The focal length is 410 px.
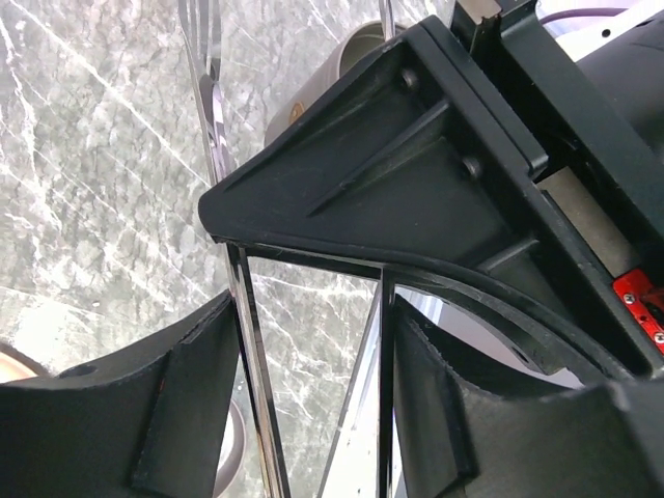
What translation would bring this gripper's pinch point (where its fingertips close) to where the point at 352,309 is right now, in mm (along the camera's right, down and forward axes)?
(29, 45, 291)

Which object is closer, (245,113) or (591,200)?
(591,200)

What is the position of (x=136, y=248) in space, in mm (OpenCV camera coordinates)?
(-167, -3, 348)

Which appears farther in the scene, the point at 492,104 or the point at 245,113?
the point at 245,113

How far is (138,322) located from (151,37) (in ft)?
0.84

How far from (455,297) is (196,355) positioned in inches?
3.10

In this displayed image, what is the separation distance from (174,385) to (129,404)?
0.02 metres

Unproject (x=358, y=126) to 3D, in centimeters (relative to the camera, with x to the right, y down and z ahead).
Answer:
(0.8, -3.5, 11.3)

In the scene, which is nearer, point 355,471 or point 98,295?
point 98,295

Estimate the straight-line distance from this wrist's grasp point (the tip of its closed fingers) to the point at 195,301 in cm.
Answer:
24.9

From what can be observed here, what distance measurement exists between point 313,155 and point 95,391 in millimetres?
80

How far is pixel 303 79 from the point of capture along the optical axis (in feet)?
1.43

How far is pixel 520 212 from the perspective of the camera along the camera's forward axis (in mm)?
94

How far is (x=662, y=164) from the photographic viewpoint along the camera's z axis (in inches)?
3.33

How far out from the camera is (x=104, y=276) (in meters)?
0.34

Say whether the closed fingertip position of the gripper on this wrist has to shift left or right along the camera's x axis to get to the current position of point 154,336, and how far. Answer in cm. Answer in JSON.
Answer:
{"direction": "left", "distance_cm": 3.7}

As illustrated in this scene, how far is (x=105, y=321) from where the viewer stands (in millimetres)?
333

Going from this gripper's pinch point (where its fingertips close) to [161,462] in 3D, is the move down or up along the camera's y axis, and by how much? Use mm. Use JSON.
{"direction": "down", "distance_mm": 23}

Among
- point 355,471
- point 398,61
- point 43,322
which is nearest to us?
point 398,61

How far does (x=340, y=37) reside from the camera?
0.46m

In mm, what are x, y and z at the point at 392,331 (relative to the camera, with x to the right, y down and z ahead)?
(19, 24, 123)

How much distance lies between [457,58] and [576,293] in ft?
0.20

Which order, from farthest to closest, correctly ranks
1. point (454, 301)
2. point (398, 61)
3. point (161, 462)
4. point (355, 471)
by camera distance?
point (355, 471)
point (454, 301)
point (398, 61)
point (161, 462)

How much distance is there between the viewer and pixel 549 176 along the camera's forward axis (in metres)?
0.10

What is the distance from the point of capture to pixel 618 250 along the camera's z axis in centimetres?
9.3

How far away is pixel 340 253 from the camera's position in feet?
0.35

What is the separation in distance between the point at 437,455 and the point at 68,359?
13.21 inches
